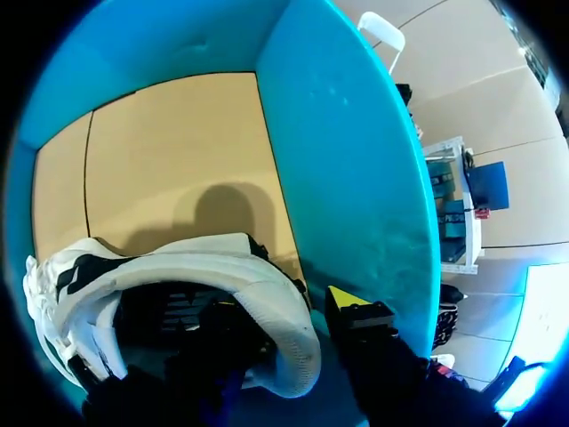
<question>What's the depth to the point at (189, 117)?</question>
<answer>About 14.2 cm.</answer>
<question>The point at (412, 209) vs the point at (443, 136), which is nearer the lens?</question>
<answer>The point at (412, 209).</answer>
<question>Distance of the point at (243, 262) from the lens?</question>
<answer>About 8.2 cm.</answer>
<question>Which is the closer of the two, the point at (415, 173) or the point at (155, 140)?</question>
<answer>The point at (415, 173).</answer>
